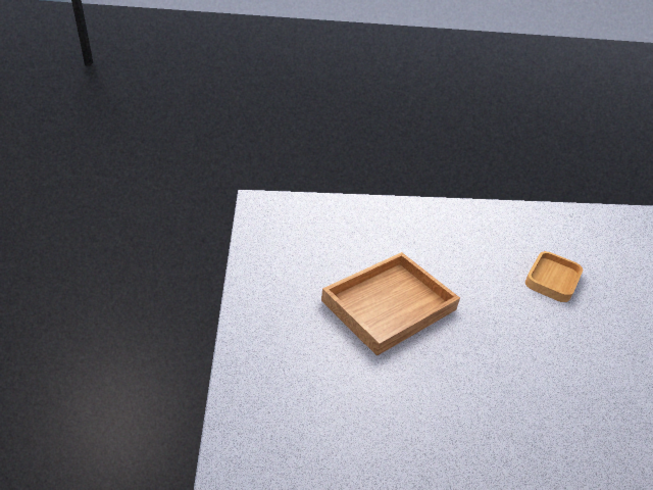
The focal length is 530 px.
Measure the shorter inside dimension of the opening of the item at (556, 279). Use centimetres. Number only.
7
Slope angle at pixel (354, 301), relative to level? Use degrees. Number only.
0
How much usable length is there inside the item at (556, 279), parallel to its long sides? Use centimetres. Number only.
10
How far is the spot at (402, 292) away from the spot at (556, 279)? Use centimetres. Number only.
31
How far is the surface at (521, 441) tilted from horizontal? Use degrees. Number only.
0
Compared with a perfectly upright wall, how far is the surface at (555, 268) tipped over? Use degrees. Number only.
89
